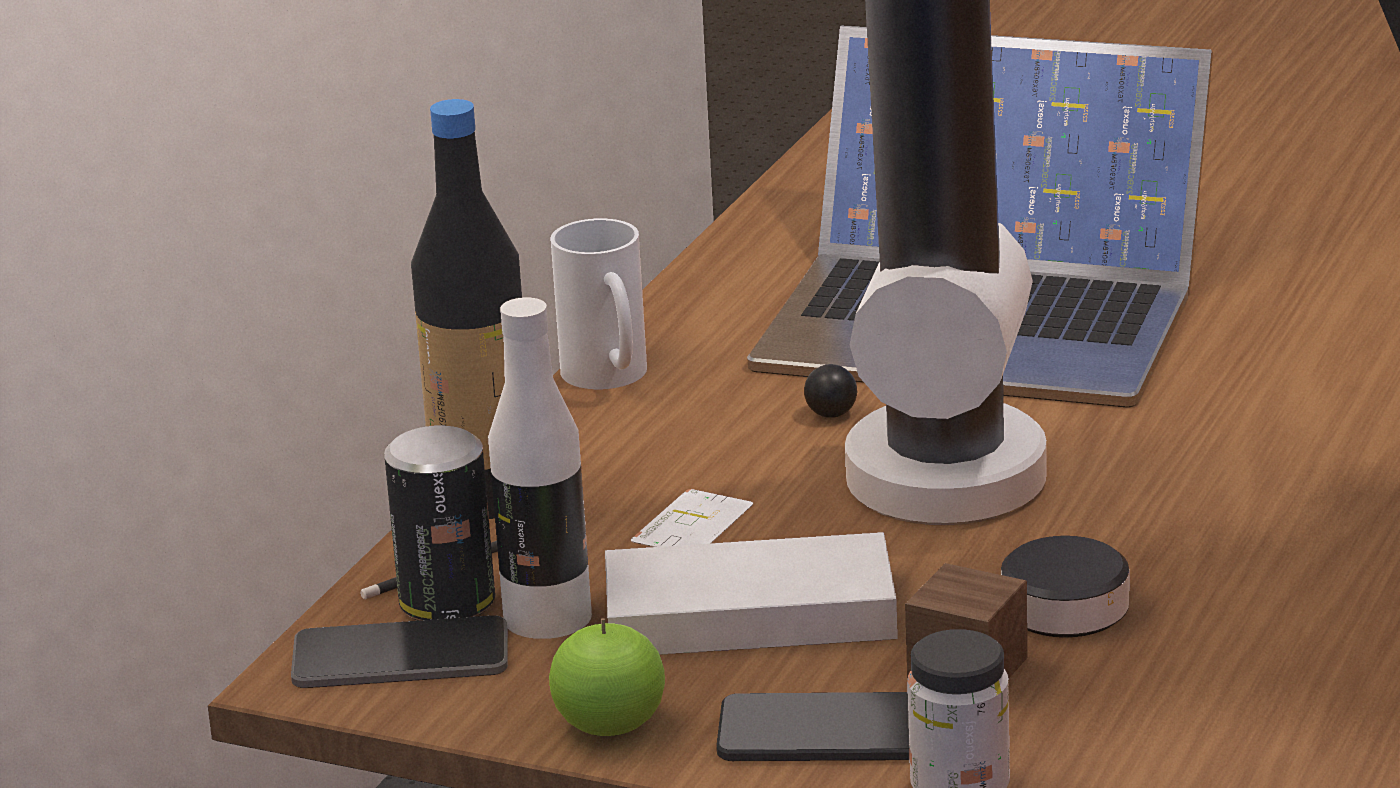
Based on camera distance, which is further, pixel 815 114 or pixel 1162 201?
pixel 815 114

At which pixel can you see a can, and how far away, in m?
(440, 523), 2.422 m

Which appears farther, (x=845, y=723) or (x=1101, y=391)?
(x=1101, y=391)

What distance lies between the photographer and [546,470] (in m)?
2.382

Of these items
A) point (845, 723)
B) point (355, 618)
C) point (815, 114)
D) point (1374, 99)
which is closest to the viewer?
point (845, 723)

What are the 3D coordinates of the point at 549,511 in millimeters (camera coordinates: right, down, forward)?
(-99, 77, 2396)

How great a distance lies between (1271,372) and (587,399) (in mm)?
518

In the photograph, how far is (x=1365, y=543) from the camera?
2498 mm

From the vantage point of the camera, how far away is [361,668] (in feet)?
7.863

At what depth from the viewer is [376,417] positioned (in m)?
3.319

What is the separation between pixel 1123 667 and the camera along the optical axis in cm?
236.5

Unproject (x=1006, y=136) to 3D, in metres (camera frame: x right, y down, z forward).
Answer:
(0.246, -0.206, 2.912)

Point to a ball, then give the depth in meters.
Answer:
(830, 390), 2.689 meters

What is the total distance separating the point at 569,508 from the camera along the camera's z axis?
240.4 cm

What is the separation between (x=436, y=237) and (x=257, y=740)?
14.89 inches

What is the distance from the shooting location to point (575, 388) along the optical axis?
2.780 m

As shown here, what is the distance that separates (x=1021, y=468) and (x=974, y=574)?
0.205m

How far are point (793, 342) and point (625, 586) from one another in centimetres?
43.0

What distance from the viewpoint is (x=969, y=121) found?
245.6cm
